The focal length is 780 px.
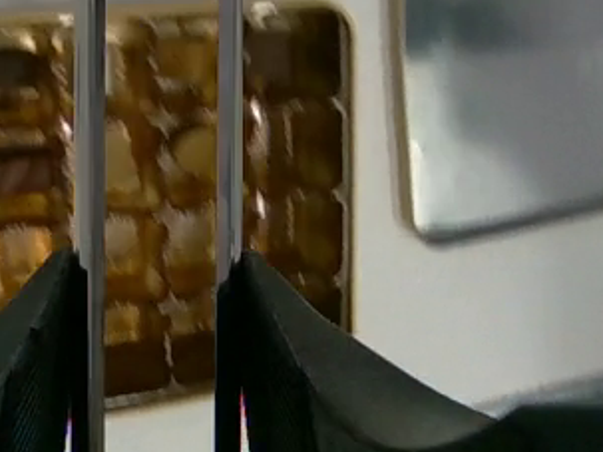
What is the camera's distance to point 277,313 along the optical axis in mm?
112

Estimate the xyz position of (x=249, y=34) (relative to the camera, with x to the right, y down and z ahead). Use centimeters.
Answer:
(-2.3, -8.4, 34.1)

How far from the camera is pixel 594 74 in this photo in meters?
0.483

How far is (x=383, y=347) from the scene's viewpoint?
1.550 ft

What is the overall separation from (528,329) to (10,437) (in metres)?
0.474

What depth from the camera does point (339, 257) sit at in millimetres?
384

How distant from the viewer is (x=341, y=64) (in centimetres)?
35.7

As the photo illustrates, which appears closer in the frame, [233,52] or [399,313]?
[233,52]

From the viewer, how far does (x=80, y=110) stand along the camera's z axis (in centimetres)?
32.7

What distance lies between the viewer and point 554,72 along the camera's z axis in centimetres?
47.1

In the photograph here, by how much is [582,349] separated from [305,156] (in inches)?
10.45

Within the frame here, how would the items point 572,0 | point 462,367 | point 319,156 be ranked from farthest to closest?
1. point 462,367
2. point 572,0
3. point 319,156

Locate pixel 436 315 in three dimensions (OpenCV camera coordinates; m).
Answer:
(0.077, 0.052, 0.482)

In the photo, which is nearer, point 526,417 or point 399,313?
point 526,417

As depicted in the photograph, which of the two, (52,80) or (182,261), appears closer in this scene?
(52,80)

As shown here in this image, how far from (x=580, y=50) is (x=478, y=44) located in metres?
0.069

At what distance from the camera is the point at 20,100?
316 millimetres

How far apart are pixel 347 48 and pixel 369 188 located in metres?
0.104

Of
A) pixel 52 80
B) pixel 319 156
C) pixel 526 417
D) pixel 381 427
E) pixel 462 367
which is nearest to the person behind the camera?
pixel 526 417

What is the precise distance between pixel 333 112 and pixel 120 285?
0.411 ft

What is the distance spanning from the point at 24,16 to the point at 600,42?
33.4cm

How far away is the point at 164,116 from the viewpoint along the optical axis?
0.338 metres

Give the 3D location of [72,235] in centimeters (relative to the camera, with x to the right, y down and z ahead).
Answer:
(-10.1, 0.5, 33.7)
